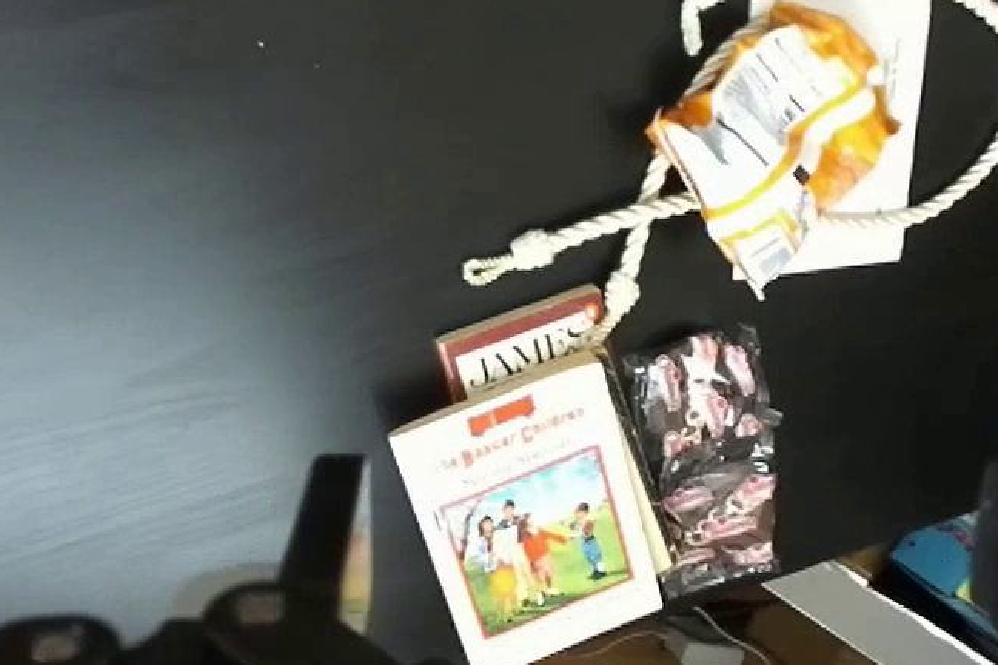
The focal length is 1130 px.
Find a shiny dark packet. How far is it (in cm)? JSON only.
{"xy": [703, 402], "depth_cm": 73.8}
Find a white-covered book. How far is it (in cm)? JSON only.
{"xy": [541, 530], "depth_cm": 71.2}
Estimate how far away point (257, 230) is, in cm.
63.6
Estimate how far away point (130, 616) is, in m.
0.688
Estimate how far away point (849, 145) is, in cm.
63.7
